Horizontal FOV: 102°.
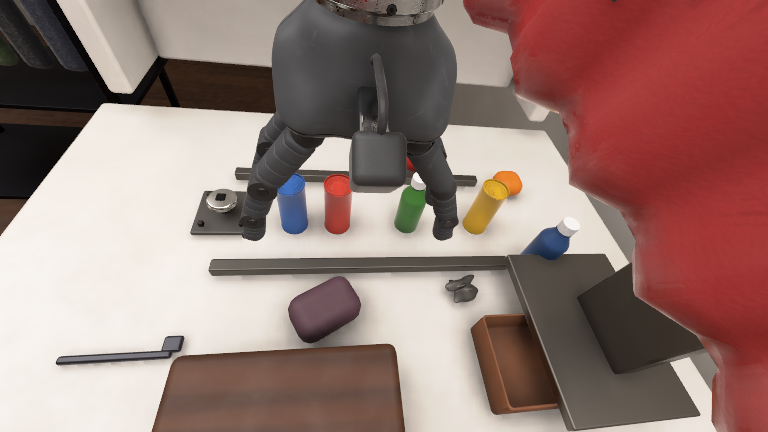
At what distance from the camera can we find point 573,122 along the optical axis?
0.04m

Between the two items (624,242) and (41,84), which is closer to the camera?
(624,242)

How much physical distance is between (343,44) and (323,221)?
42.8 centimetres

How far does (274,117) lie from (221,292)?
0.33m

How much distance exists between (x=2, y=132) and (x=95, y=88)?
3.116 ft

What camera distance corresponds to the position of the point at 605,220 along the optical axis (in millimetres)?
820

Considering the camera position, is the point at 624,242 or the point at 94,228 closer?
the point at 94,228

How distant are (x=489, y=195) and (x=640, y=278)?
1.548 feet

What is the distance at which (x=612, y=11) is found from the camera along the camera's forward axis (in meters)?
0.03

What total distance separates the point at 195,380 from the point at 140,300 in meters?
0.20

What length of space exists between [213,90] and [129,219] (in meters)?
2.06

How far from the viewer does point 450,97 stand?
0.520 feet

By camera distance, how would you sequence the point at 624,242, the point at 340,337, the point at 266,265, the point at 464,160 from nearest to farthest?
the point at 340,337 < the point at 266,265 < the point at 464,160 < the point at 624,242

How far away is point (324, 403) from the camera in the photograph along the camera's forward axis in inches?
11.40

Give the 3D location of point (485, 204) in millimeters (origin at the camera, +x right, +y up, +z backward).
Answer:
(164, 19, -506)

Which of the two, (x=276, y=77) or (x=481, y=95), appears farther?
(x=481, y=95)

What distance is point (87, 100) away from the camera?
1.22m

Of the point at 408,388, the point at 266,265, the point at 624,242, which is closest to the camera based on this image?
the point at 408,388

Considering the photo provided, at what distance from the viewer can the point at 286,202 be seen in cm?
44.9

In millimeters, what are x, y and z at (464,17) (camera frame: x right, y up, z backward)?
(171, 422, -665)

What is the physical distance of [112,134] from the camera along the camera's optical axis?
58.9 centimetres

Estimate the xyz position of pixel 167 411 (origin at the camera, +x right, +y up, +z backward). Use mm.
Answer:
(-187, -169, -270)

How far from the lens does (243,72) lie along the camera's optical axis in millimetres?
2363
